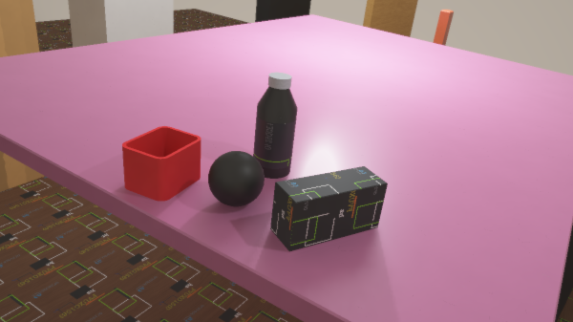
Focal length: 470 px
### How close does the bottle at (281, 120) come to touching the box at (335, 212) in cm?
10.3

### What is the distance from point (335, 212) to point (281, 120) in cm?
15.7

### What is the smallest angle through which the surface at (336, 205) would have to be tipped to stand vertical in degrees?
0

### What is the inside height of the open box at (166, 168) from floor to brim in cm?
5.3

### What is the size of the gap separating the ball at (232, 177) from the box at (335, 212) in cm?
3.5

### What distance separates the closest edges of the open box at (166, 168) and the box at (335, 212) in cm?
13.0

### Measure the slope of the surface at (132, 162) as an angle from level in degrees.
90

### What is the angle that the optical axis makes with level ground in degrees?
27

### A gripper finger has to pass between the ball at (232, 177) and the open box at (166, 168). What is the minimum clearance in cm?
3.4

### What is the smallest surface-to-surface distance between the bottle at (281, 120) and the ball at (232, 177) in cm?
4.4

